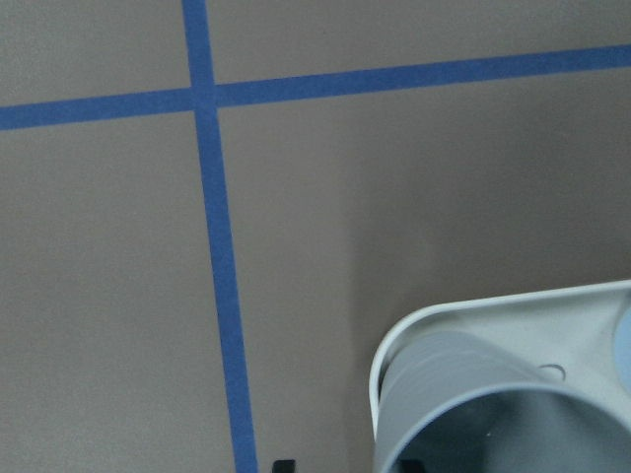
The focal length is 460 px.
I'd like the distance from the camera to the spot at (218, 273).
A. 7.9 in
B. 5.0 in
A. 7.9 in
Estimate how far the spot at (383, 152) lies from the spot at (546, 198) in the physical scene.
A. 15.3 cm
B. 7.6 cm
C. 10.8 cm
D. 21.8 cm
B. 7.6 cm
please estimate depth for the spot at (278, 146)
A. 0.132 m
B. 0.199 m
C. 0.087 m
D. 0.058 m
B. 0.199 m
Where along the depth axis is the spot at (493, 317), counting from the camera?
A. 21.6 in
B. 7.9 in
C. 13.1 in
B. 7.9 in
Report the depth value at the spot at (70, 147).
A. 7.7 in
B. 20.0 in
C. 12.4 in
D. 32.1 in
A. 7.7 in
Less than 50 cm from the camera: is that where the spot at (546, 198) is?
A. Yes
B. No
A. Yes
